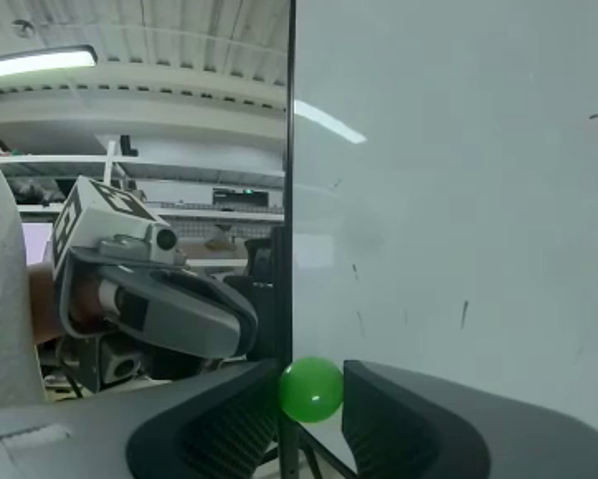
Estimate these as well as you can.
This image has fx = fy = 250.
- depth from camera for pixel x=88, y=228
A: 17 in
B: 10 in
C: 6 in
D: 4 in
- C
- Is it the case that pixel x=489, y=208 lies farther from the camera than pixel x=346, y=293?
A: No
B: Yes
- A
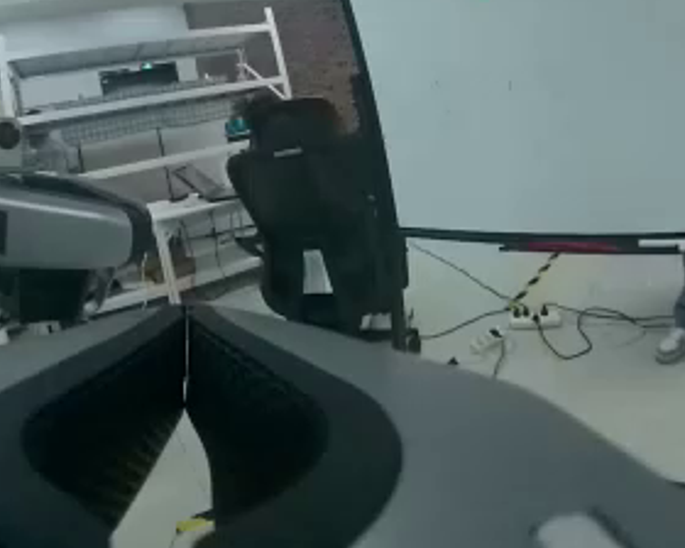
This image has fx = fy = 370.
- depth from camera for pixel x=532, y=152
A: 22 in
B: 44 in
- A
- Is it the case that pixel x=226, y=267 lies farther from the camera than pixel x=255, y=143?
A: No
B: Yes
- B
